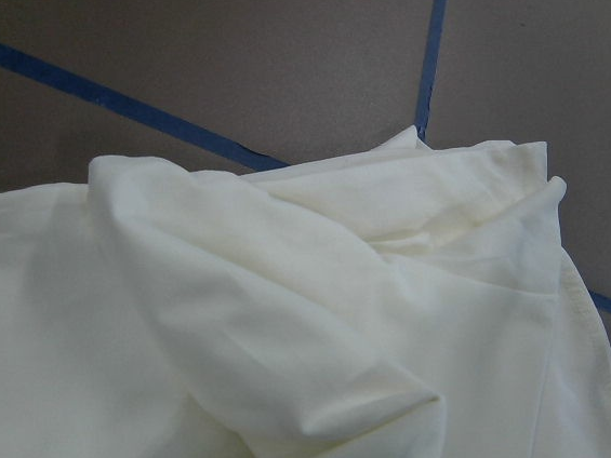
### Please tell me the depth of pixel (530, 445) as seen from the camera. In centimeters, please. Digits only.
27.1

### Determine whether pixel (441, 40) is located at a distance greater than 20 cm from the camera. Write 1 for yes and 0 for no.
1

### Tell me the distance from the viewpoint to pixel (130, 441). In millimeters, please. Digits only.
194

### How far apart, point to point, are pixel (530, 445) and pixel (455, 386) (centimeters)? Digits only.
5.9

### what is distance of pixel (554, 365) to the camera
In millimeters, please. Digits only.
294

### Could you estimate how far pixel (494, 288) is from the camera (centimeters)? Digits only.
28.2

